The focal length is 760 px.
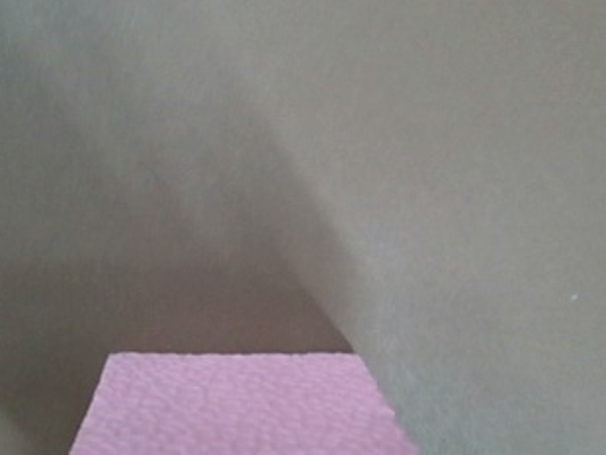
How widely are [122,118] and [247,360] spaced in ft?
0.204

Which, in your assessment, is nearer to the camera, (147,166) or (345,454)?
(345,454)

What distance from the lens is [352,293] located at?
18.5 cm

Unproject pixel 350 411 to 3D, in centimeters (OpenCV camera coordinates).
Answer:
(0.9, 3.6, 14.9)

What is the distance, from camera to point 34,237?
17.2cm

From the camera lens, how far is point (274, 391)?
156 mm

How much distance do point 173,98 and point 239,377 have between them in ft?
0.212

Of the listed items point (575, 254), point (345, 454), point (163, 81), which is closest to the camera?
point (345, 454)

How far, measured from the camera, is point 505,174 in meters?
0.187

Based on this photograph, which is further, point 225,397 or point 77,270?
point 77,270

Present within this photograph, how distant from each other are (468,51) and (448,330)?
69mm

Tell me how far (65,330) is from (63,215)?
0.027 meters

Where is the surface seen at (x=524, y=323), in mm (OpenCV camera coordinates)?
(56, 24, 193)

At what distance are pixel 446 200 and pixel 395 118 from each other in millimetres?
24

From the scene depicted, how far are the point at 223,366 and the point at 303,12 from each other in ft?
0.271

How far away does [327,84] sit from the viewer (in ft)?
0.584

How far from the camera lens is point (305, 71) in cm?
17.7

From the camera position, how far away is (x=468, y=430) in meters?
0.194

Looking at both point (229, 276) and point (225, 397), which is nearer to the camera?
point (225, 397)

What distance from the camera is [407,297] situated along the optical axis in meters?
0.187

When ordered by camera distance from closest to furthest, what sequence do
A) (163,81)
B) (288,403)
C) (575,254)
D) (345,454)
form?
(345,454)
(288,403)
(163,81)
(575,254)

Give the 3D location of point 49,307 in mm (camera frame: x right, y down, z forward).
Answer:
(-59, 19, 175)

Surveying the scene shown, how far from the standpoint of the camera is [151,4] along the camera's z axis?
17.0cm
